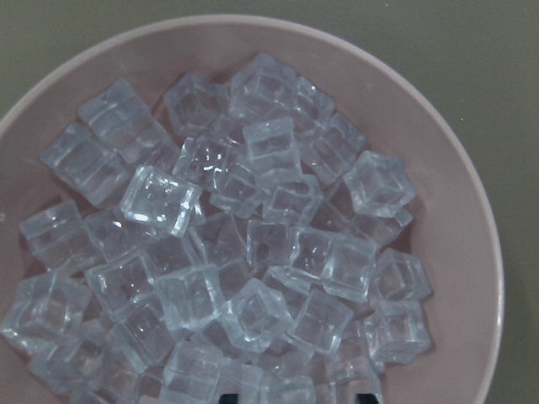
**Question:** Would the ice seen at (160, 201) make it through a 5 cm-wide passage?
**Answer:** yep

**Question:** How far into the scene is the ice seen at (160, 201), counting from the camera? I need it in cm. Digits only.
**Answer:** 16.7

